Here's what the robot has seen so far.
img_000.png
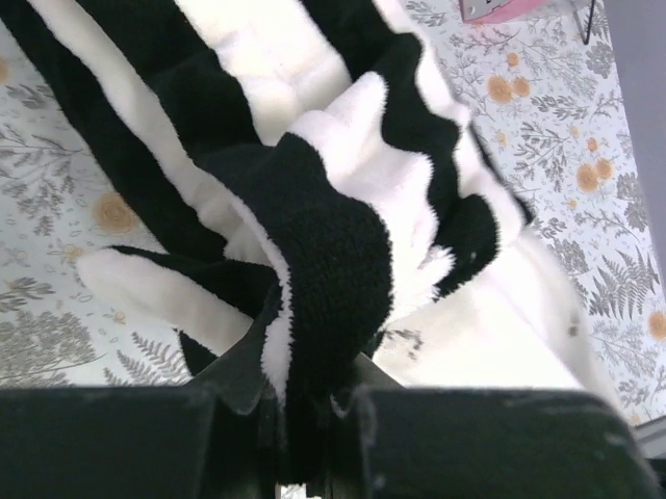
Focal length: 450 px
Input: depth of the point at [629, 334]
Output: 641 millimeters, roughly.
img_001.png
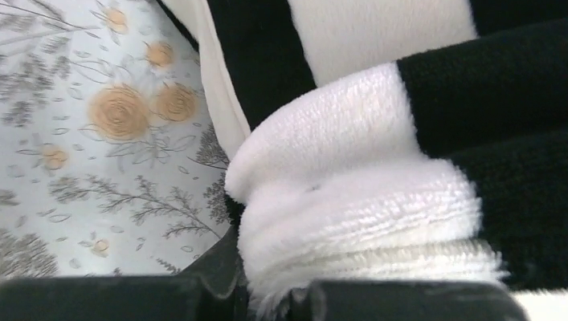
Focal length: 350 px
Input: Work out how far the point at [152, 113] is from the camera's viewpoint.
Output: 254 millimeters from the camera.
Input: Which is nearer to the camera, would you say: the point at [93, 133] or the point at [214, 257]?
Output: The nearer one is the point at [214, 257].
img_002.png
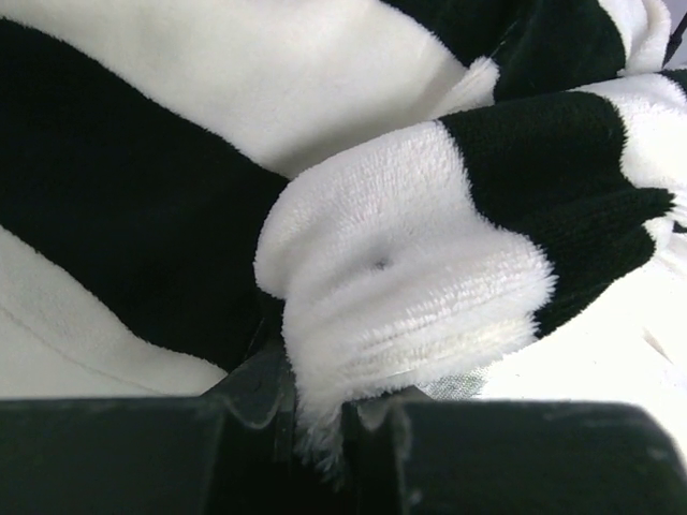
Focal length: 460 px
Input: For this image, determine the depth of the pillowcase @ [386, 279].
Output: 99 millimeters from the camera.
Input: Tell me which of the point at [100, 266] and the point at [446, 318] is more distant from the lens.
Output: The point at [100, 266] is farther.
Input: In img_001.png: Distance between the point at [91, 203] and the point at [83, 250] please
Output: Around 32 millimeters.
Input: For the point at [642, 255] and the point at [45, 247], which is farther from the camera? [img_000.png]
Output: The point at [642, 255], I'd say.
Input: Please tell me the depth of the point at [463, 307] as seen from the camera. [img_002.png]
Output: I'd say 94 millimeters.
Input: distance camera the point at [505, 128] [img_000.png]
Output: Approximately 597 millimeters.
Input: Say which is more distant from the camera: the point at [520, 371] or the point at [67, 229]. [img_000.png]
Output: The point at [67, 229] is deeper.
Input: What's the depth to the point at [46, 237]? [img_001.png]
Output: It's 213 millimeters away.
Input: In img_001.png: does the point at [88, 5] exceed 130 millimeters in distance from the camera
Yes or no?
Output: Yes
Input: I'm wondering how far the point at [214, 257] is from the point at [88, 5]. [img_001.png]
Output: 235 millimeters
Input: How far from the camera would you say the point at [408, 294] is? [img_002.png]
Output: Roughly 94 millimeters from the viewpoint.
